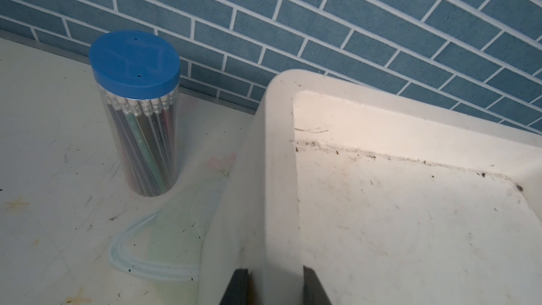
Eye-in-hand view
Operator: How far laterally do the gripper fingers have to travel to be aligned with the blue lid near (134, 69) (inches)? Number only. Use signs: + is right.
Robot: -4.5
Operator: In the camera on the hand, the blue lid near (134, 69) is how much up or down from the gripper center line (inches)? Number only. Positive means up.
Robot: 2.0
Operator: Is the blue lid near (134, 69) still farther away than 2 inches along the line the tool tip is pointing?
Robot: yes
